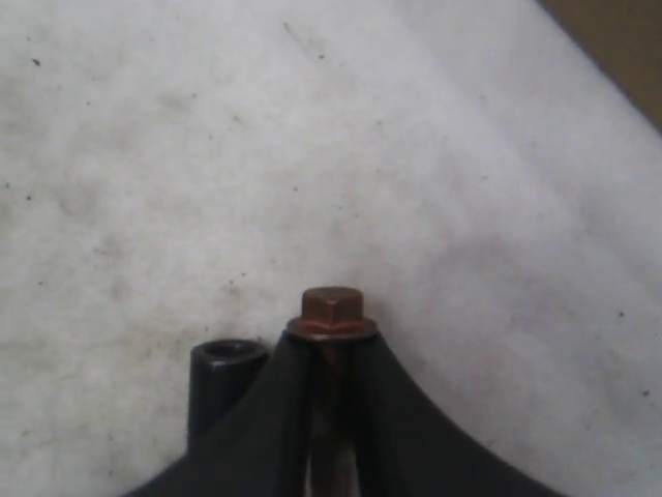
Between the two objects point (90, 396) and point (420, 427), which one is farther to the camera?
point (90, 396)

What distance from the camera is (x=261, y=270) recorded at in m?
0.13

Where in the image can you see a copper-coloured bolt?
[331, 307]

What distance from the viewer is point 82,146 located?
0.13m

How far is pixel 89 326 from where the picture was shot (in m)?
0.13

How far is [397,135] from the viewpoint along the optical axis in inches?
5.04

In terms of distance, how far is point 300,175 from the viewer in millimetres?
128

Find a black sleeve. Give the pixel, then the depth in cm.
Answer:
(222, 362), 11.3 cm

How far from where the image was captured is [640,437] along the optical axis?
130 mm

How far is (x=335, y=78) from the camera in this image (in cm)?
12.7

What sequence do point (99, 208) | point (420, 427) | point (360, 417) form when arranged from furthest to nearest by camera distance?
point (99, 208) → point (360, 417) → point (420, 427)

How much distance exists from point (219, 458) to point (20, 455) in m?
0.09

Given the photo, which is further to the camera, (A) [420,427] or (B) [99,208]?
(B) [99,208]

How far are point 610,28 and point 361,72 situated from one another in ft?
0.18

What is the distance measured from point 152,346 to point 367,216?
0.206ft

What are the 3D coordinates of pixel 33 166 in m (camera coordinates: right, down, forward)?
(-0.073, -0.015, 0.126)

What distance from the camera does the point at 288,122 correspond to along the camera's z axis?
0.13m

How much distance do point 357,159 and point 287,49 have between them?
3.3cm

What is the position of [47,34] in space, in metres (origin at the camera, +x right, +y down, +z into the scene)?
(-0.070, -0.047, 0.126)
